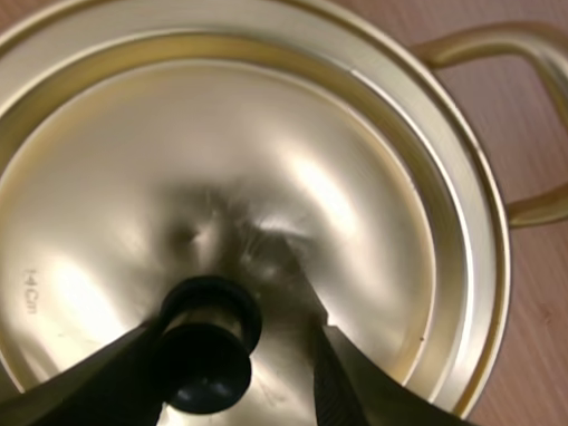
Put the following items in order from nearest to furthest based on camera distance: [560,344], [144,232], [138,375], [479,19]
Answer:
[138,375], [144,232], [479,19], [560,344]

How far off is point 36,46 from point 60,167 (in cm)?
3.3

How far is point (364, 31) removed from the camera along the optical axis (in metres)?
0.107

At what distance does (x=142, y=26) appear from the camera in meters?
0.109

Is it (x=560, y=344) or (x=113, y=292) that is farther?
(x=560, y=344)

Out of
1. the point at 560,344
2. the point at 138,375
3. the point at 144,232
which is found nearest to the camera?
the point at 138,375

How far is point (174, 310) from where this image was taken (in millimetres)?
131

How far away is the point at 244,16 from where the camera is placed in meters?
0.107

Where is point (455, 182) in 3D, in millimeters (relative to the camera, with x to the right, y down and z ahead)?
(46, -8, 117)

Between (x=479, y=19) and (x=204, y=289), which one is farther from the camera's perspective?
(x=479, y=19)

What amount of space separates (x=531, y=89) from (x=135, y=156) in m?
0.161

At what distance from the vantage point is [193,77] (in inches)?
4.86

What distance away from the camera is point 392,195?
0.127m

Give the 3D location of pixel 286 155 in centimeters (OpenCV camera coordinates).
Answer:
(0.1, -1.7, 13.2)

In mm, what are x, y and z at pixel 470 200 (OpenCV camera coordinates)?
(50, -3, 117)

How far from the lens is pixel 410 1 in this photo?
17.2 centimetres

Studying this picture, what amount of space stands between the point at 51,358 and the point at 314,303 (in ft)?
0.280

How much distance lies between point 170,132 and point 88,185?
29 millimetres

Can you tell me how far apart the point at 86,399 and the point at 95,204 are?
0.063 meters

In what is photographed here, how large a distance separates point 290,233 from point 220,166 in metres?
0.030

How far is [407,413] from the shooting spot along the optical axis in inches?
3.01

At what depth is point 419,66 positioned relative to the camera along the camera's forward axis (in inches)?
4.27

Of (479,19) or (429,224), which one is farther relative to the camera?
(479,19)
